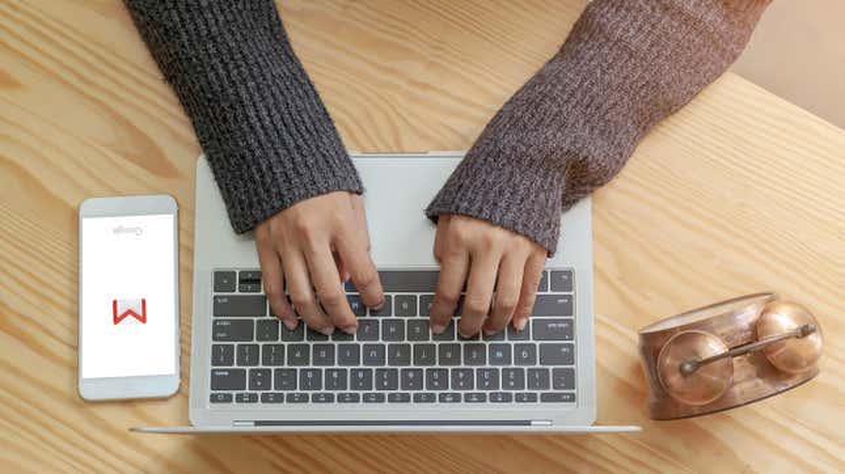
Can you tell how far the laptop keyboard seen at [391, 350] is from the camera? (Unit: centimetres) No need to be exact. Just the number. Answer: 93
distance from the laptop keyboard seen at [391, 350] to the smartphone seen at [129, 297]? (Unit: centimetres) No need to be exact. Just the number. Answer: 21
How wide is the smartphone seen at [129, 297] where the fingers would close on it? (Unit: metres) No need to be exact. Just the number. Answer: 0.08
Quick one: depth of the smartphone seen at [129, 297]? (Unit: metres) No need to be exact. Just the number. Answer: 0.95
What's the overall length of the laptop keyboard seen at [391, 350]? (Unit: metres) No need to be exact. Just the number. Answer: 0.27
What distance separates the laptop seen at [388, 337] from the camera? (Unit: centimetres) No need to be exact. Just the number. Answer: 93
